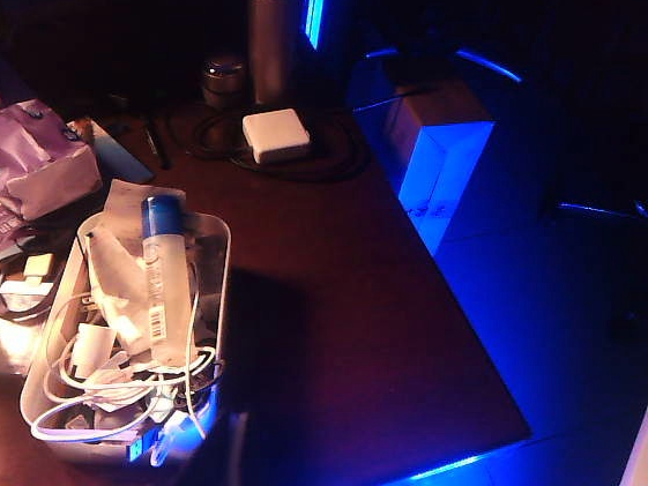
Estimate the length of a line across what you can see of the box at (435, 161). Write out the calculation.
True span ≈ 14.3 cm
Edges: (387, 140), (469, 177)
Span in the image = √((469 - 387)² + (177 - 140)²) = 90 px
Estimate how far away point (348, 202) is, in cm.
68.2
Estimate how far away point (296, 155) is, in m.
0.72
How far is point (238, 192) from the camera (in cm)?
68.2
